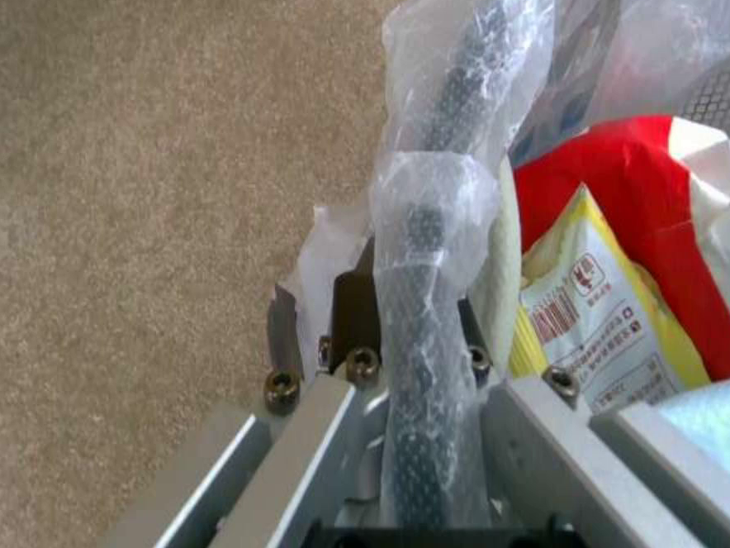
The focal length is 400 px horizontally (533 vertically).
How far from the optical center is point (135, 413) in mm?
321

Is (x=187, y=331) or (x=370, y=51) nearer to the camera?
(x=187, y=331)

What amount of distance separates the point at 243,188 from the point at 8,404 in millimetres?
229

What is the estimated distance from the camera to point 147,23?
432 millimetres

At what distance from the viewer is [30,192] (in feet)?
1.189

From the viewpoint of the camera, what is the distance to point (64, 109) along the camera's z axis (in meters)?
0.391

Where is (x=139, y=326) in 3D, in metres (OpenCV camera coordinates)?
(-0.193, 0.033, 0.341)

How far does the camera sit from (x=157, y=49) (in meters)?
0.424

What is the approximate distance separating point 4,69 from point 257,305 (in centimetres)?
32.6

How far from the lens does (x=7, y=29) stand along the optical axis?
1.345 ft

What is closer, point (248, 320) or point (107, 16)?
point (248, 320)

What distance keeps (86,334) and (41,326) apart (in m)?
0.037

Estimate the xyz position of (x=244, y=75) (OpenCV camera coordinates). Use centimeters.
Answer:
(-12.9, -16.0, 42.9)

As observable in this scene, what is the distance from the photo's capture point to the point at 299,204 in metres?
0.395

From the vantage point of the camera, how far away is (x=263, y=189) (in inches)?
15.50

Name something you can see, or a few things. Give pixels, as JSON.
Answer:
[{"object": "yellow wrapper", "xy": [594, 332]}]

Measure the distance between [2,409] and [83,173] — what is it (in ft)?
0.546

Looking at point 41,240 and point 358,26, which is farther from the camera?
point 358,26
